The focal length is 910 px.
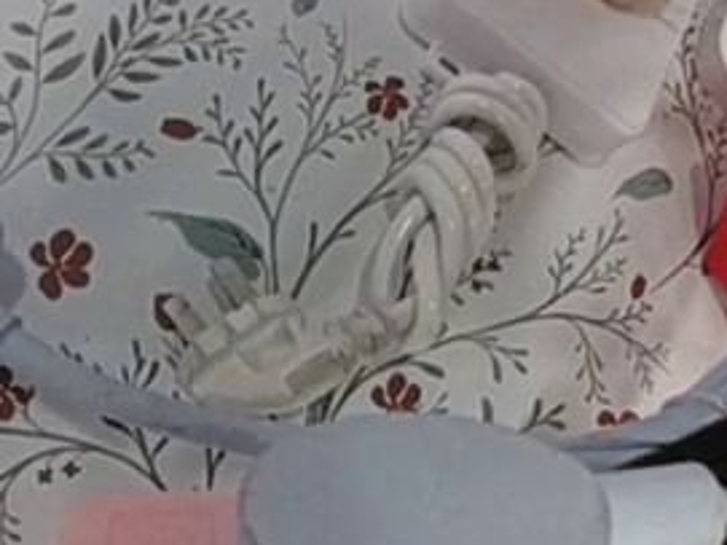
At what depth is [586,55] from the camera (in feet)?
0.840

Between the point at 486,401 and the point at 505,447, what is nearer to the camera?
the point at 505,447

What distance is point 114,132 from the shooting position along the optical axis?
232mm

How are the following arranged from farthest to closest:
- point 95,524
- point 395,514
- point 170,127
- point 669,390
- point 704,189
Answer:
point 704,189, point 669,390, point 170,127, point 95,524, point 395,514

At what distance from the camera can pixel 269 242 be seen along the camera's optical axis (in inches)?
9.49

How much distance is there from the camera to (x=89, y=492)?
0.693ft

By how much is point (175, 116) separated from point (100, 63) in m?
0.025

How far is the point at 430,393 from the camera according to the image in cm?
25.0

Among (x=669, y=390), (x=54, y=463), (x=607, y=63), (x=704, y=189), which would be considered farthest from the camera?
(x=704, y=189)

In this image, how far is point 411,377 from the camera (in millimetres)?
249

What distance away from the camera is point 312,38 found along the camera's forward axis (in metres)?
0.258

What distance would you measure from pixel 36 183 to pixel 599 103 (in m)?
0.157

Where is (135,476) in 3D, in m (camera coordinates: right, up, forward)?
(-0.056, -0.050, 0.216)

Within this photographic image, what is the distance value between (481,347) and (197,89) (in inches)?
4.21

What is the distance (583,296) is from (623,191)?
0.132ft

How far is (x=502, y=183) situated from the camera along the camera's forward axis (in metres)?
0.257

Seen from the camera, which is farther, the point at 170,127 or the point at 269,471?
the point at 170,127

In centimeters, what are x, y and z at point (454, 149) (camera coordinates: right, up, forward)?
(2.3, 3.2, 23.3)

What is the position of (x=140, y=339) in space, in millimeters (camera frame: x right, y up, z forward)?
(-56, -17, 224)

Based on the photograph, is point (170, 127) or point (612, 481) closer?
point (612, 481)

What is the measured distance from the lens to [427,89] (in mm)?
269

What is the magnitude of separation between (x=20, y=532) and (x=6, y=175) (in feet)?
0.292

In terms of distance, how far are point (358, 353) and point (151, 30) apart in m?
0.107
